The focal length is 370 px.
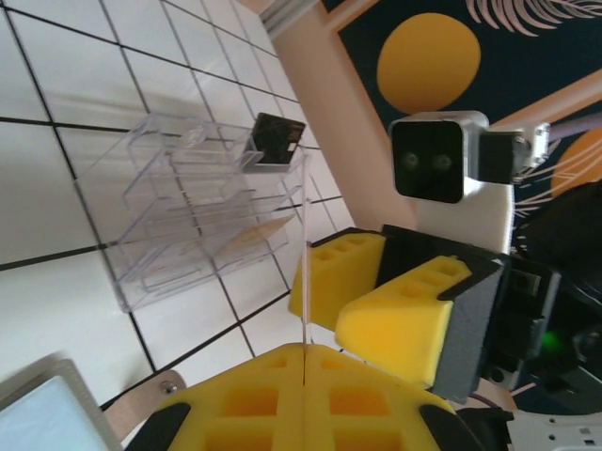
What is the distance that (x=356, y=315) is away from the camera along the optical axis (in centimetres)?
13.2

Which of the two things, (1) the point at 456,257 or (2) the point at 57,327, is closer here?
(1) the point at 456,257

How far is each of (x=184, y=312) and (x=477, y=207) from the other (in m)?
0.231

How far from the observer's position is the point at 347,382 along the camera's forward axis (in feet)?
0.235

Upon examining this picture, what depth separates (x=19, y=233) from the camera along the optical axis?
227 millimetres

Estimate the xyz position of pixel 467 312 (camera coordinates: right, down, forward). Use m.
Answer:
(0.063, 0.032, 0.139)

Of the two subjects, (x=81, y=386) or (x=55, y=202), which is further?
(x=55, y=202)

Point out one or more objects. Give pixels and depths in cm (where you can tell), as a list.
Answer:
- dark card (276,139): 34.5 cm
- clear plastic tray (179,221)

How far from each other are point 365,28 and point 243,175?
539 mm

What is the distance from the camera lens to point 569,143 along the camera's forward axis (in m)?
0.583

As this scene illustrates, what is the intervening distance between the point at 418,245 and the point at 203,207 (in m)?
0.235

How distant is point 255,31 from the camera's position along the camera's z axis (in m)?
0.677

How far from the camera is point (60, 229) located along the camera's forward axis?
249mm

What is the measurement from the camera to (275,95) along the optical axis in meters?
0.633

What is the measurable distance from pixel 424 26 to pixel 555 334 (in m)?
0.611

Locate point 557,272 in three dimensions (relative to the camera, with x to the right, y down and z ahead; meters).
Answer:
(0.115, 0.020, 0.164)

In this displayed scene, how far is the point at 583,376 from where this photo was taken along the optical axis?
233mm

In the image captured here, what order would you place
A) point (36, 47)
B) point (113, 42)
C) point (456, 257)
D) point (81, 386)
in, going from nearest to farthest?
point (456, 257)
point (81, 386)
point (36, 47)
point (113, 42)
